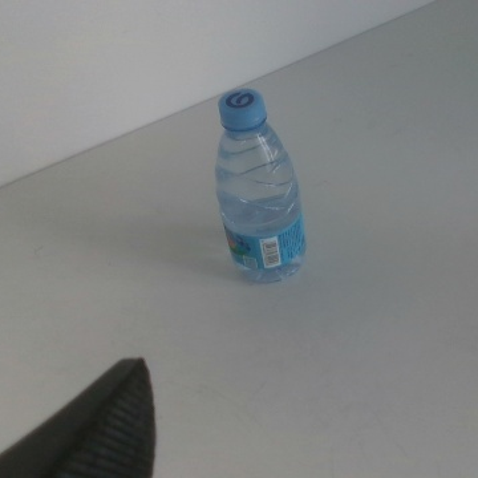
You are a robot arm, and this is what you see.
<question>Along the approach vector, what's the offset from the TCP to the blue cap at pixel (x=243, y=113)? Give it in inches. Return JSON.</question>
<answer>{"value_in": 12.2}</answer>
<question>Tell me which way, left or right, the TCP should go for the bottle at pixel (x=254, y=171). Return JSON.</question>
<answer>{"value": "left"}</answer>
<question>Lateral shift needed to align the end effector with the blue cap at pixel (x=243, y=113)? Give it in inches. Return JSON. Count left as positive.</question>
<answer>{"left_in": 1.9}</answer>
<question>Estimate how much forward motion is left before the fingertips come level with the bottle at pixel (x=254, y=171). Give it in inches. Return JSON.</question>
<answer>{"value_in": 12.7}</answer>
